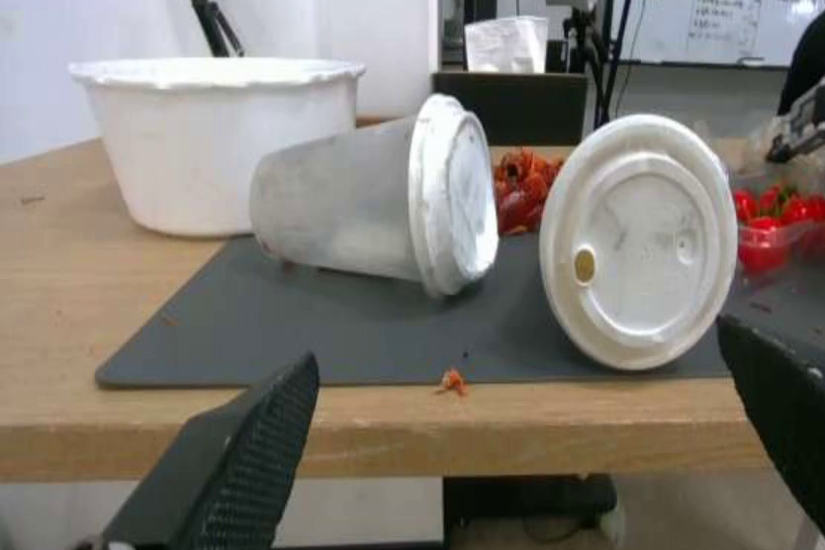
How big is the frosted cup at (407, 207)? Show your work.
Actual size ≈ 15.3 cm
Opposite edges: (273, 256), (492, 177)
Size in the image = √((492 − 273)² + (256 − 177)²) = 233 px
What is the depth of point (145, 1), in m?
0.726
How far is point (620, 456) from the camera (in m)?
0.219
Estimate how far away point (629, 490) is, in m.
1.306
